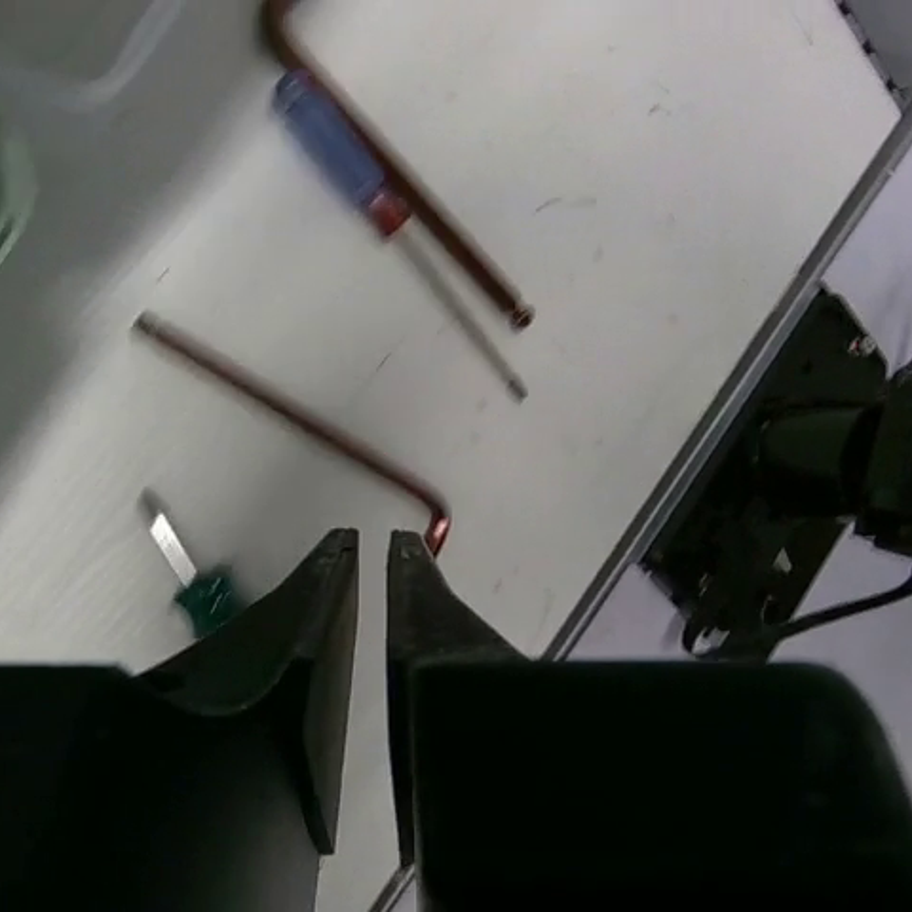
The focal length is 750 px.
To be in line with the hex key located at column 179, row 342, the fingertips should slide 82 mm left.
Measured from the fingertips, the screwdriver located at column 314, row 118 is 223 mm away.
